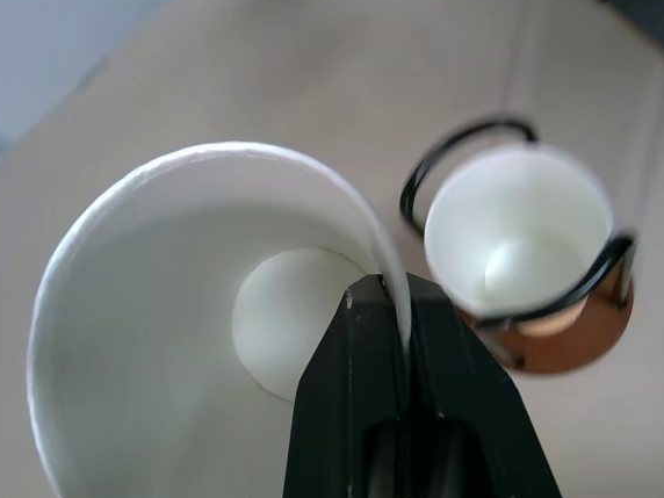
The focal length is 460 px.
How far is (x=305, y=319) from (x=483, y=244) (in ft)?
0.52

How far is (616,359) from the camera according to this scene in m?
0.25

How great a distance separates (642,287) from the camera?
0.825ft

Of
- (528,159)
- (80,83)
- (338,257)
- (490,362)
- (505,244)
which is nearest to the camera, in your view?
(490,362)

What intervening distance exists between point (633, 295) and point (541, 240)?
0.188 ft

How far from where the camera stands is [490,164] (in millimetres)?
207

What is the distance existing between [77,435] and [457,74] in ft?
1.14

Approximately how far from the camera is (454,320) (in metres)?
0.07

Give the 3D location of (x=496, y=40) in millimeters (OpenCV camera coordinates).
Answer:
(123, -157, 341)

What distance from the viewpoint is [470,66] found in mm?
345

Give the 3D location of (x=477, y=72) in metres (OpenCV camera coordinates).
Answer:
(0.109, -0.132, 0.341)

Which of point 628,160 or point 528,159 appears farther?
point 628,160

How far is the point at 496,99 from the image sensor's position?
0.33 metres

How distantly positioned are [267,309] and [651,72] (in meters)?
0.29

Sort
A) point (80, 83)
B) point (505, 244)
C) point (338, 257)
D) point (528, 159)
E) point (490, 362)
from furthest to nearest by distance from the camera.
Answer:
point (80, 83), point (505, 244), point (528, 159), point (338, 257), point (490, 362)

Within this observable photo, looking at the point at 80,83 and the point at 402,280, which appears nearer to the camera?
the point at 402,280

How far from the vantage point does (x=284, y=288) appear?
0.14 m

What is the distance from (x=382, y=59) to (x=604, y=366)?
286 mm

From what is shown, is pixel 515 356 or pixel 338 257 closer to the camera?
pixel 338 257

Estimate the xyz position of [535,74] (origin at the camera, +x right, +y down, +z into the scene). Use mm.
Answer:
(143, -123, 319)

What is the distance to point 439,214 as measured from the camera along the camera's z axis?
0.718ft

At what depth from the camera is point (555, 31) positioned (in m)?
0.32

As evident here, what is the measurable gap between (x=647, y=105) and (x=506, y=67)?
9.6 cm
